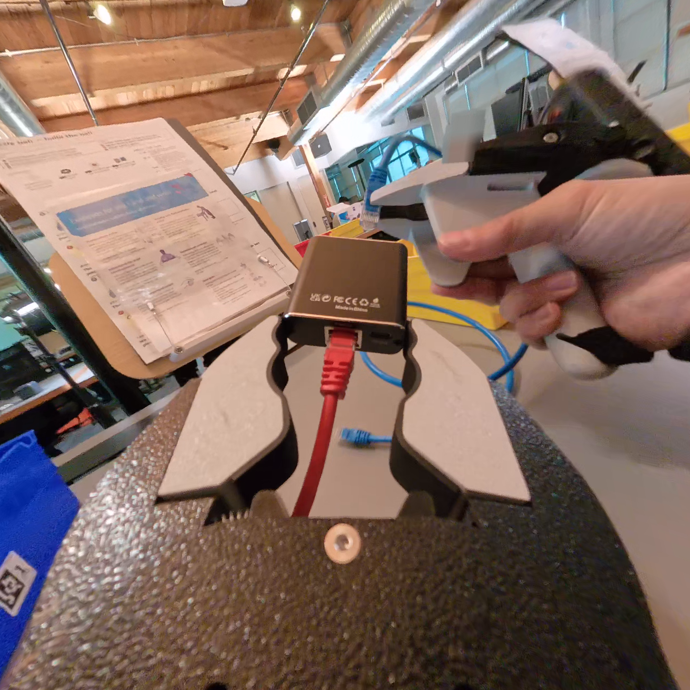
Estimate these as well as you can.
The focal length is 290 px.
Prompt: How far away from the viewer does the laminated sheet seen at [149, 231] sit, in m? Answer in a sentence.
Response: It's 0.461 metres away.

Prompt: Depth-wise, which is further back, point [60, 414] or the blue bin seen at [30, 523]? Answer in a sentence.
Response: Point [60, 414] is deeper.

Prompt: The small black switch seen at [351, 280] from the grey table seen at [582, 459], distance, in m? Tell me briefly.
Response: Around 0.177 metres, point to point.

Prompt: Give me the range from the camera to the grey table seen at [582, 459]. Report lengths in m. Answer in a sentence.
Response: I'd estimate 0.174 metres.

Prompt: does point [368, 6] sit further than 9.3 metres away from the lens
Response: no

Prompt: distance camera point [70, 343]
Report lengths in m. Answer in a sentence.
Response: It's about 0.680 metres away.

Prompt: how much farther is point [309, 58] compared to the small black switch seen at [351, 280]
Report lengths in m. Tell me briefly.
Response: About 4.070 metres.

Prompt: Distance of the laminated sheet seen at [149, 231] relative to point [60, 414], in m? Tell me briefly.
Response: approx 1.684 metres

